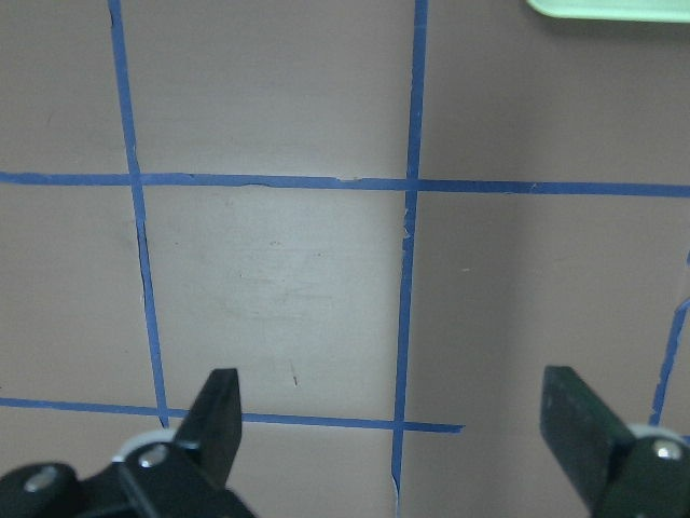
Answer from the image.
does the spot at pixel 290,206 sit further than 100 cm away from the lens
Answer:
No.
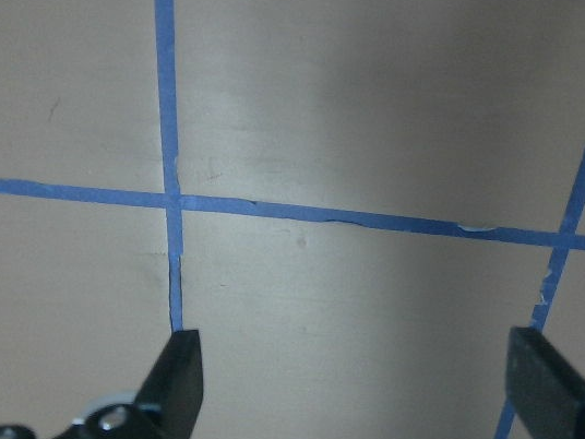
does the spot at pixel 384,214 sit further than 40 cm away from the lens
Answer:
No.
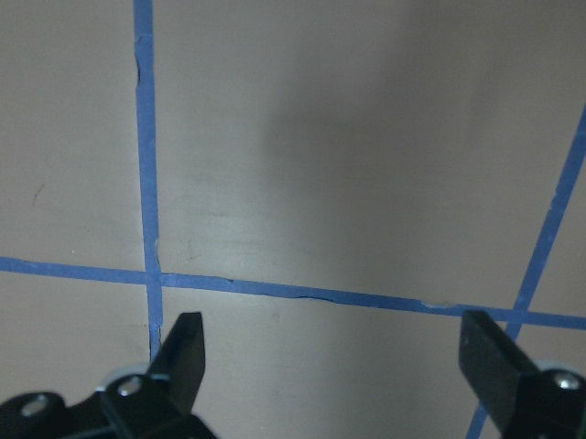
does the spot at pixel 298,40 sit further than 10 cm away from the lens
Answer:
Yes.
